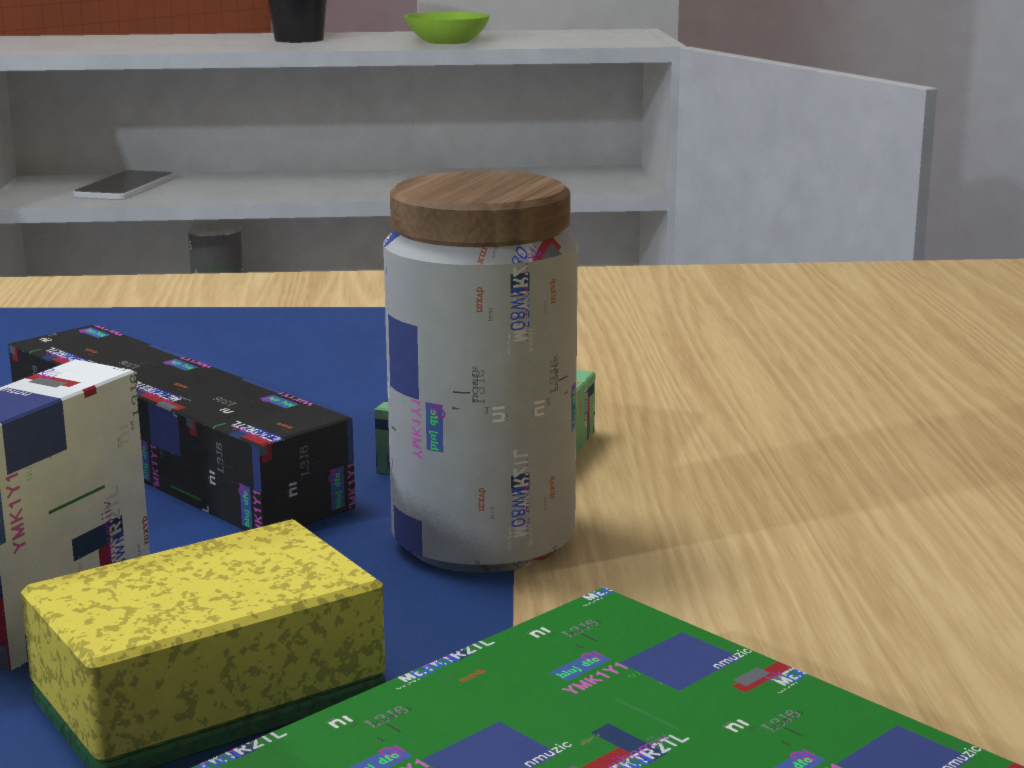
Between the box @ column 217, row 431 and the sponge @ column 201, row 644, the more distant from the lens is the box.
The photo places the jar @ column 481, row 368 at a depth of 0.547 meters.
Relative to the camera, point column 545, row 736 sits at a depth of 0.421 meters.
As for point column 919, row 594 and point column 95, row 588, the farther away is point column 919, row 594.
In this image, the depth of point column 941, row 737 is roughly 0.420 meters.
Of point column 81, row 188 and point column 991, row 394, the more distant from the viewpoint is point column 81, row 188.
The photo places point column 505, row 463 at a depth of 0.559 meters.
